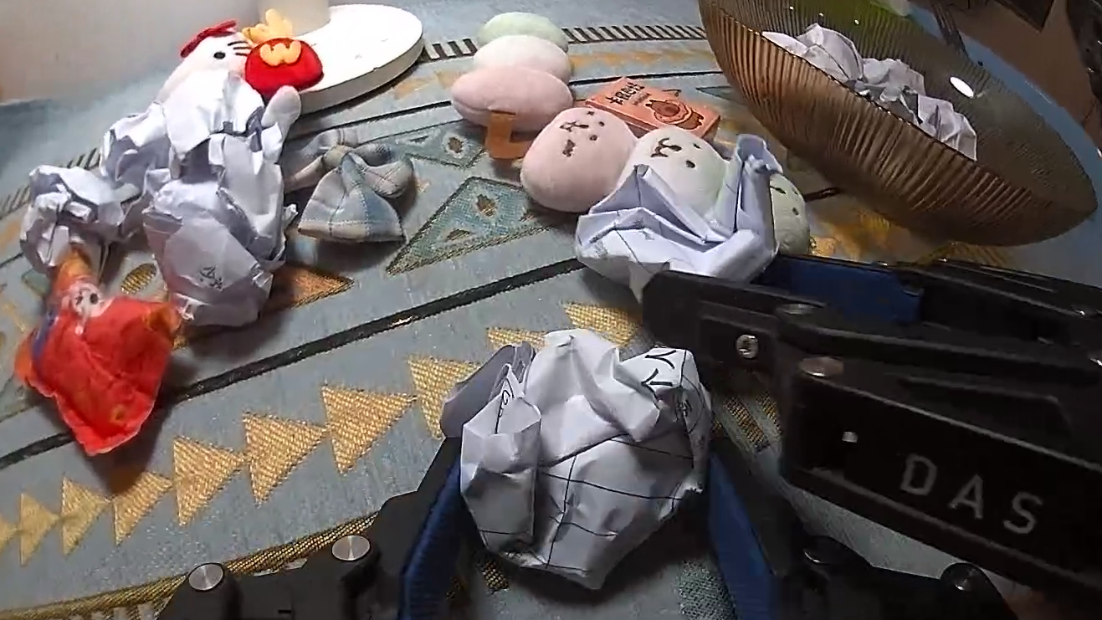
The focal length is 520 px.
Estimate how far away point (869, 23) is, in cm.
29.8
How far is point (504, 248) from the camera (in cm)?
17.7
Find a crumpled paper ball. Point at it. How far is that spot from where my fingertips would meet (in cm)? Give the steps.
Where the fingertips would meet: pixel (582, 452), depth ≈ 13.1 cm
Crumpled paper ball: pixel (586, 453), depth ≈ 9.8 cm
Ahead = object depth − fingertip depth = 9.8 − 13.1 = -3.3 cm
Right of the fingertips ≈ 0.1 cm
Down from the fingertips ≈ -0.8 cm
Total distance = √(ahead² + right² + down²) = √((-3.3)² + 0.1² + (-0.8)²) = 3.4 cm
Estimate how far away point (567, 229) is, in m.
0.187
